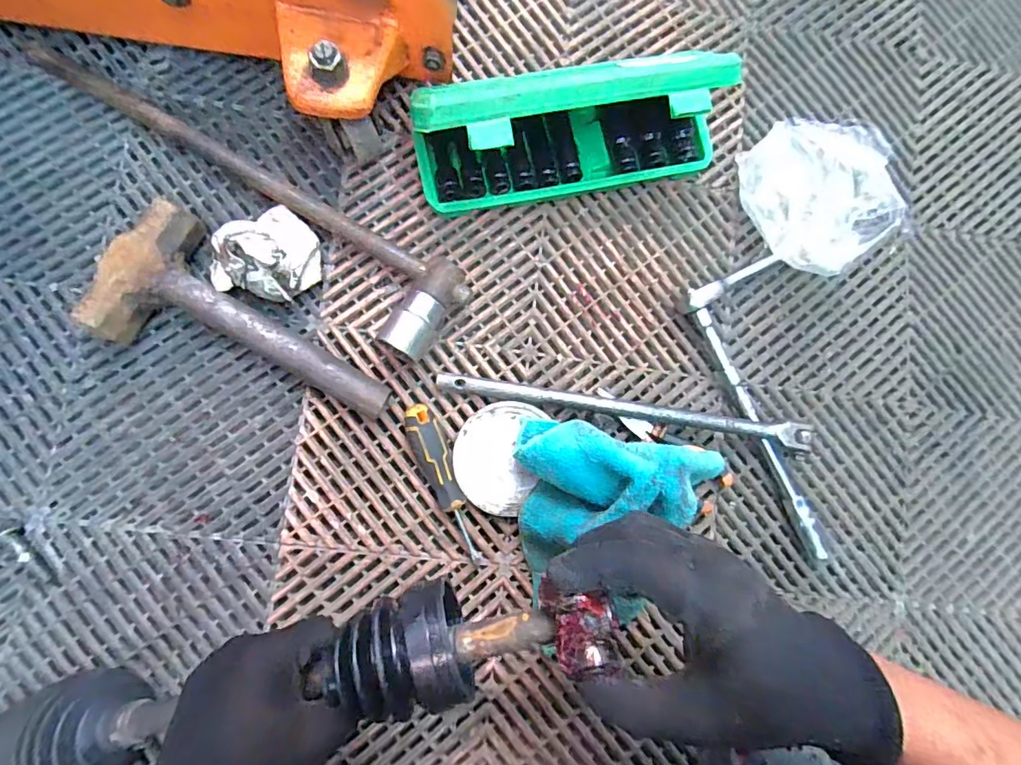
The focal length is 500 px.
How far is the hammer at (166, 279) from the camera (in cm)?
44.3
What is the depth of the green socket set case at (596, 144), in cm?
46.4
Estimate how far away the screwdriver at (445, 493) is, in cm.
45.6
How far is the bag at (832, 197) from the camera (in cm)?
49.9
